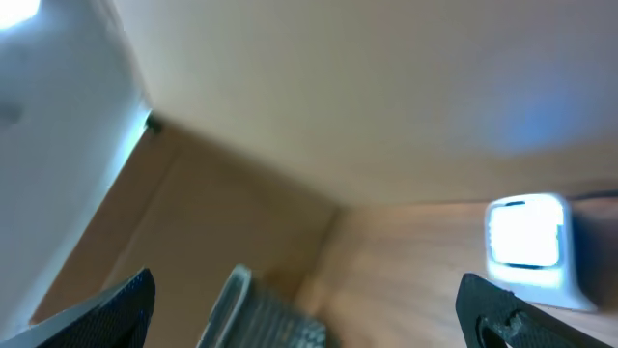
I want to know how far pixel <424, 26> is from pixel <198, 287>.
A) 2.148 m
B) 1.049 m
B)
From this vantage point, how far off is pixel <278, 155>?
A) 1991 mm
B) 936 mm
B)
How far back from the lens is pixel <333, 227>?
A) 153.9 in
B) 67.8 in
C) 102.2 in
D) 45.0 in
D)
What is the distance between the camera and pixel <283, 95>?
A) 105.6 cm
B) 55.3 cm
B)
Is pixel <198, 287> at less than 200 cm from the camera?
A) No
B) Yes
B)
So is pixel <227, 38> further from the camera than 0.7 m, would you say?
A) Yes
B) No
B)
